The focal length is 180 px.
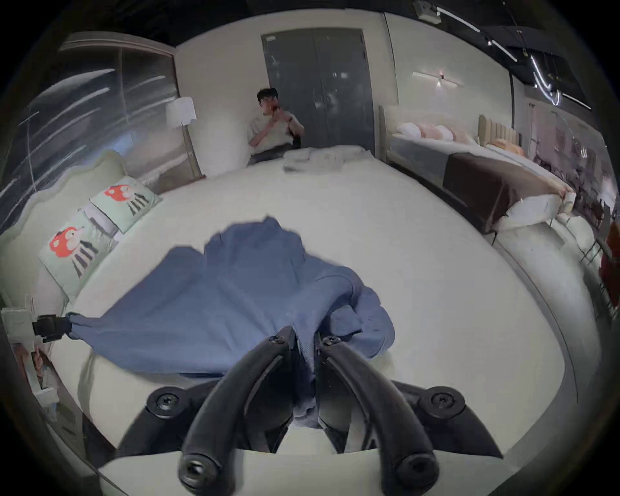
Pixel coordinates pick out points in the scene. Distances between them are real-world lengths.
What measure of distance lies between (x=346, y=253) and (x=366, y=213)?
162 mm

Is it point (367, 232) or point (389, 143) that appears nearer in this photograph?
point (367, 232)

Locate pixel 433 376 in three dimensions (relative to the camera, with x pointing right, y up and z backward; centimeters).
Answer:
(14.7, -15.2, -15.1)

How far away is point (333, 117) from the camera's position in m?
2.234

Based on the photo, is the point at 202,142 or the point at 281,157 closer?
the point at 281,157

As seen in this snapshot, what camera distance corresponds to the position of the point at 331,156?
0.887 m

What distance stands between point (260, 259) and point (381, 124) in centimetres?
295.2

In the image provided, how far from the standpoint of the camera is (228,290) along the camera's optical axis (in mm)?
248

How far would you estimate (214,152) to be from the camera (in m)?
2.282

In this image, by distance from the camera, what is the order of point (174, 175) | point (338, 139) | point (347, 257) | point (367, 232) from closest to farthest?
point (347, 257) → point (367, 232) → point (174, 175) → point (338, 139)

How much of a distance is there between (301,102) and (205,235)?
2593 mm

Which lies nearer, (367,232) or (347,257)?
(347,257)

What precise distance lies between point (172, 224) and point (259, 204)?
0.382m

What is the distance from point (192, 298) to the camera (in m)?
0.243

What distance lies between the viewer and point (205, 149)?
2.224 metres

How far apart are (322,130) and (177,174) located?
213.0cm

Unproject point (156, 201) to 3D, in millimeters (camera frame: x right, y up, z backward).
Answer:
(-1066, 328, -950)

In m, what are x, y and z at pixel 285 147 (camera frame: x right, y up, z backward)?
(-0.217, 0.884, -1.441)

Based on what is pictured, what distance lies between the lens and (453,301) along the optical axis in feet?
0.723

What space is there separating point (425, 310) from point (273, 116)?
6.026 feet

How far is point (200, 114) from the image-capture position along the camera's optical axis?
74.57 inches

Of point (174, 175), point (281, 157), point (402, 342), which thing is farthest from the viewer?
point (174, 175)

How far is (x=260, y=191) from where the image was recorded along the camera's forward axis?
667 millimetres
